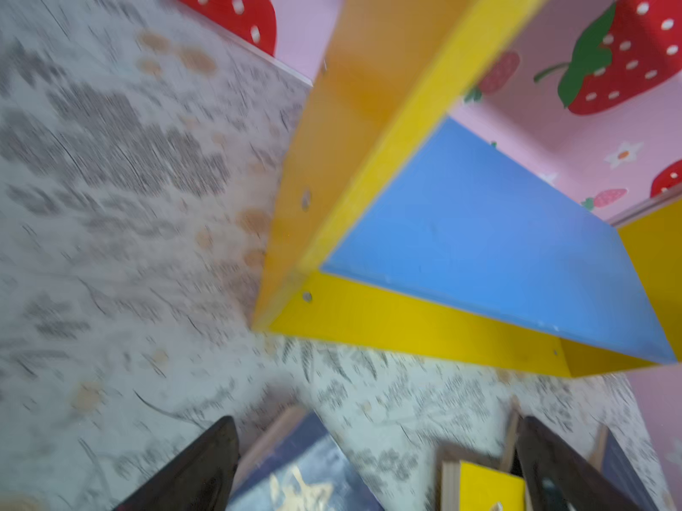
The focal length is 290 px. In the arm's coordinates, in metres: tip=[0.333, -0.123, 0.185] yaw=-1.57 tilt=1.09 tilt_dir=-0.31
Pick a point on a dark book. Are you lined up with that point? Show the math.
Dark book: at (296, 472)
Where the gripper would land if it went straight down: (269, 444)
Error right in the picture ≈ 0.022 m
Error up in the picture ≈ -0.017 m
Picture right, in the arm's axes = (cos(yaw), sin(yaw)) = (cos(-1.57), sin(-1.57)) = (0.001, -1.000)
Picture up, in the arm's axes = (-sin(yaw), cos(yaw)) = (1.000, 0.001)
Move = error right * picture right + error up * picture up = 0.022 * (0.001, -1.000) + (-0.017) * (1.000, 0.001) = (-0.017, -0.022) m
New position = tip + move = (0.333, -0.123) + (-0.017, -0.022) = (0.316, -0.145) m
Distance to move = sqrt((-0.017)^2 + (-0.022)^2) = 0.028 m
Lined up (within 0.02 m)? 0.028 >= 0.02, so no
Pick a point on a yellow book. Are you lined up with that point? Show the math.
Yellow book: at (478, 488)
Where the gripper would land if it went straight down: (269, 444)
Error right in the picture ≈ 0.203 m
Error up in the picture ≈ -0.035 m
Picture right, in the arm's axes = (cos(yaw), sin(yaw)) = (cos(-1.57), sin(-1.57)) = (0.001, -1.000)
Picture up, in the arm's axes = (-sin(yaw), cos(yaw)) = (1.000, 0.001)
Move = error right * picture right + error up * picture up = 0.203 * (0.001, -1.000) + (-0.035) * (1.000, 0.001) = (-0.035, -0.203) m
New position = tip + move = (0.333, -0.123) + (-0.035, -0.203) = (0.298, -0.326) m
Distance to move = sqrt((-0.035)^2 + (-0.203)^2) = 0.206 m
Lined up (within 0.02 m)? 0.206 >= 0.02, so no
